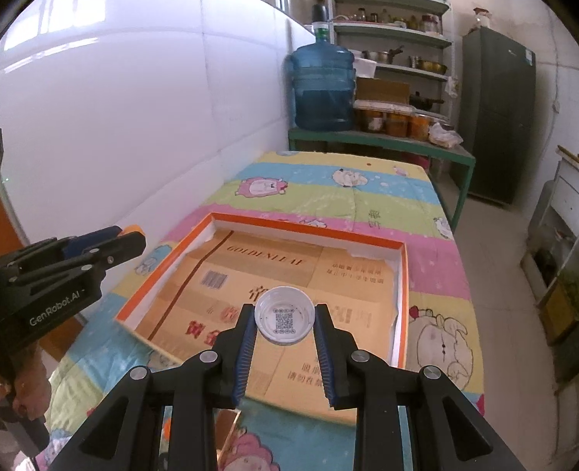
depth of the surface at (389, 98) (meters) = 0.86
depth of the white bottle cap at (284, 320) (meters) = 0.11
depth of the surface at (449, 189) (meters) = 1.65
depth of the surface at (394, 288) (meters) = 0.26
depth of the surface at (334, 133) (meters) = 0.90
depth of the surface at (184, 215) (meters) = 0.45
